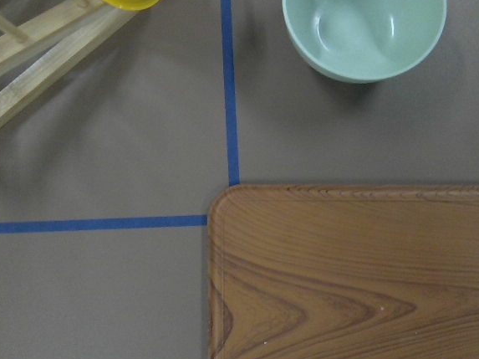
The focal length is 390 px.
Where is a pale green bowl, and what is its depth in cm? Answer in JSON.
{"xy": [363, 25], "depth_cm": 36.2}
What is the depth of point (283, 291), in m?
0.334
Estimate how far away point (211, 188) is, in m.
0.355
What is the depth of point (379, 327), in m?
0.332
